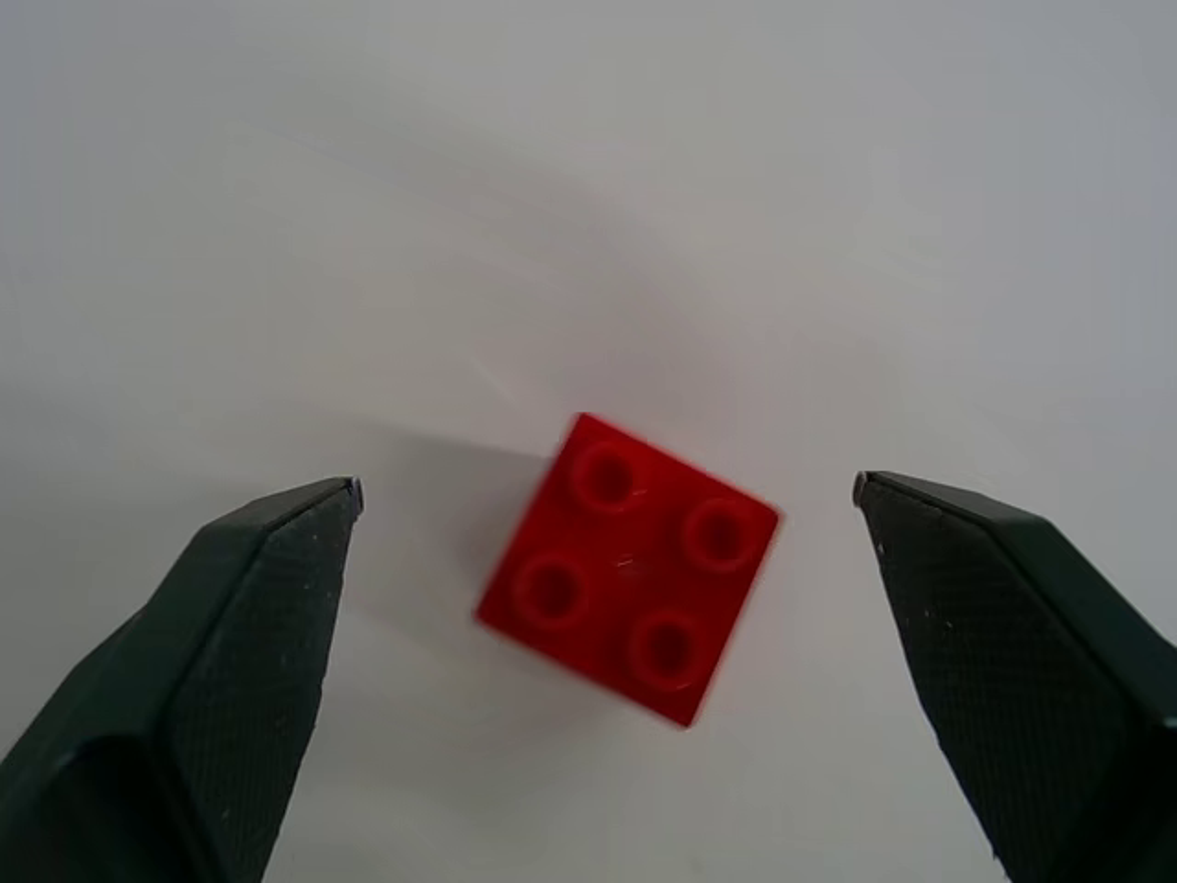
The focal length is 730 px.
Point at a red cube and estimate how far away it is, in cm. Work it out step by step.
Location: (629, 565)
Opposite edges: (525, 513), (736, 621)
Size in pixels = √((736 - 525)² + (621 - 513)²) = 237 px
True size ≈ 3.3 cm
Depth = focal length · true size / size in pixels = 730 · 3.3 / 237 = 10.2 cm
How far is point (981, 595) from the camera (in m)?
0.07
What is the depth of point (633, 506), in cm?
10.2
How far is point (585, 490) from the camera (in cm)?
10.1
